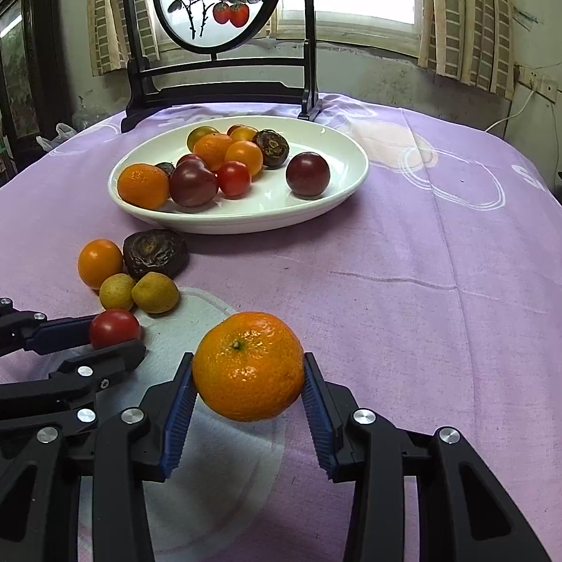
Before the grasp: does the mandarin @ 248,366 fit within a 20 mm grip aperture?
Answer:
nope
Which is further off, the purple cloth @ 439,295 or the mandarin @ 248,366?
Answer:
purple cloth
